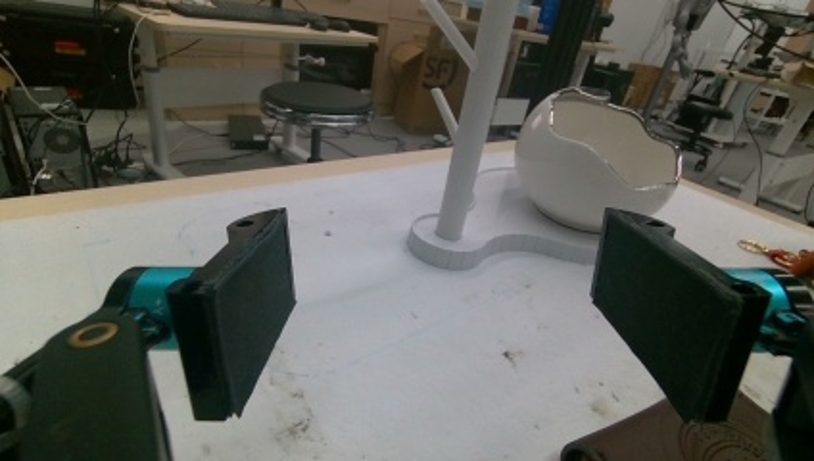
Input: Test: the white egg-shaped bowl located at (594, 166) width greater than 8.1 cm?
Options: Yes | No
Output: Yes
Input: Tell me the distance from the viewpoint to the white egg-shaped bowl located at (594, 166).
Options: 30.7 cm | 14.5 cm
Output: 30.7 cm
